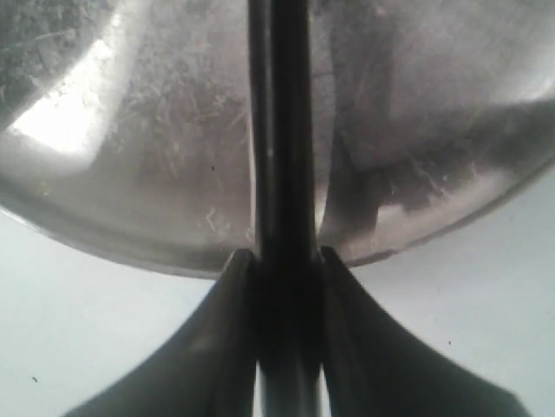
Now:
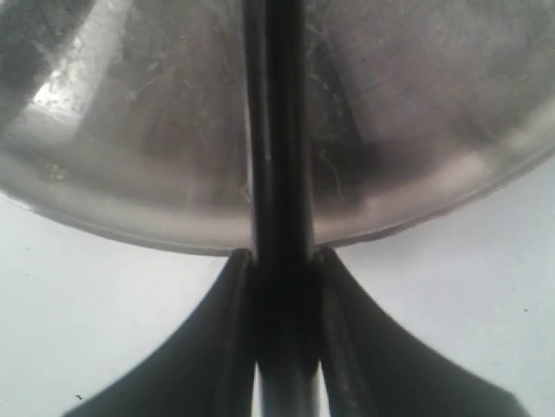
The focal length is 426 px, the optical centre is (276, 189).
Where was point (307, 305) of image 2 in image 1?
on the gripper
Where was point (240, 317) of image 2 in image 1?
on the gripper
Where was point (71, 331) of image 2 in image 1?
[27, 323]
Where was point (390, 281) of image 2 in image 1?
hidden
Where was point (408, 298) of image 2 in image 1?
hidden
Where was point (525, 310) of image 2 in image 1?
[450, 345]
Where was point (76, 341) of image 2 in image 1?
[32, 333]
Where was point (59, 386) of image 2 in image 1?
[17, 372]
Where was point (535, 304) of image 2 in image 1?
[460, 340]
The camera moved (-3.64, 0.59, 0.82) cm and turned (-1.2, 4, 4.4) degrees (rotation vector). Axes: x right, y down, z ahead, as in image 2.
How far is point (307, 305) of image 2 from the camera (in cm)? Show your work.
Match in image 1: it moves with the camera, so can't triangulate
Depth by eye ≈ 9.2 cm
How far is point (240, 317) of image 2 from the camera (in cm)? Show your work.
Match in image 1: it moves with the camera, so can't triangulate
Depth by eye ≈ 8.5 cm
